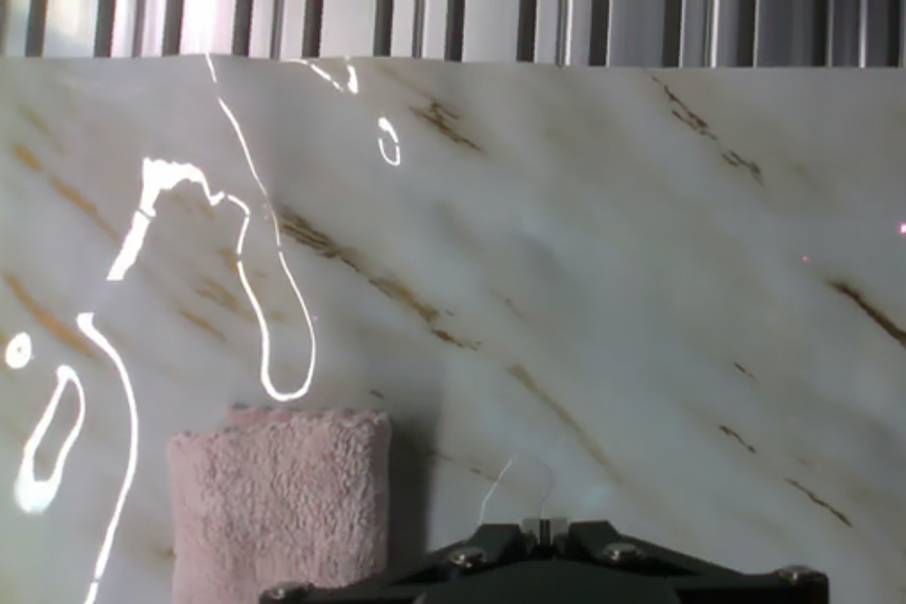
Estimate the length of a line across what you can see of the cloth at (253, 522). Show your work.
Physical size ≈ 9.7 cm
Edge pixels: (174, 522), (388, 522)
Size in the image = 388 - 174 = 214 px
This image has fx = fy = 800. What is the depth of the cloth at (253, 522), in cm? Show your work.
Distance = focal length * physical size / size in the image = 800 * 9.7 / 214 = 36.3 cm
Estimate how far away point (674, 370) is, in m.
0.420
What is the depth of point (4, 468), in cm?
42.0
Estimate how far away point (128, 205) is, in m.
0.430
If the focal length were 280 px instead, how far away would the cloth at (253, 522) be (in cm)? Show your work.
Distance = focal length * physical size / size in the image = 280 * 9.7 / 214 = 12.7 cm
